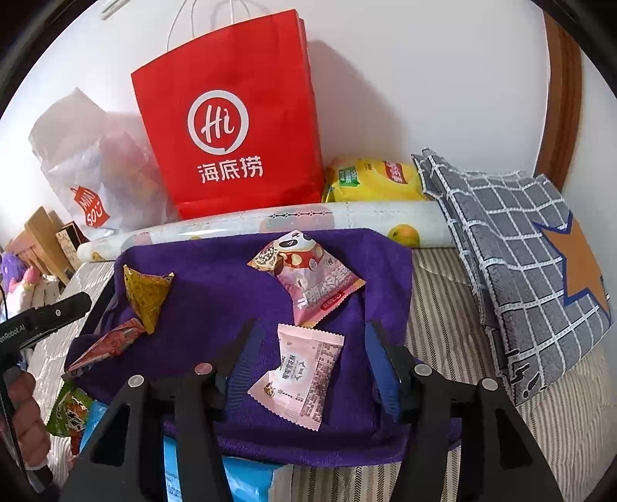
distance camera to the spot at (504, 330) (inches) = 5
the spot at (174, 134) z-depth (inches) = 9
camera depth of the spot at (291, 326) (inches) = 7
